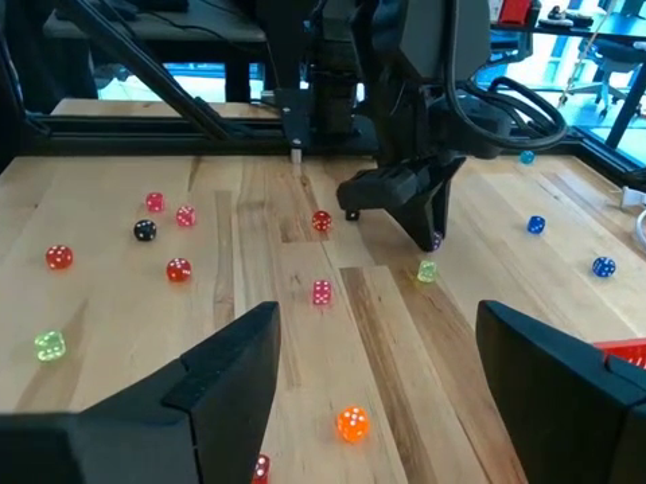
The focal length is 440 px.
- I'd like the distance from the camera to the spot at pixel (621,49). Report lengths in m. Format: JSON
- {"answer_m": 3.012}
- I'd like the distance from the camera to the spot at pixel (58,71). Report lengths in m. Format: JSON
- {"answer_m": 1.656}
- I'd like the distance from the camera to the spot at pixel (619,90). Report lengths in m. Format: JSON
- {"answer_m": 3.297}
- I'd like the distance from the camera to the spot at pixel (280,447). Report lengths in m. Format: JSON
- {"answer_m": 0.242}
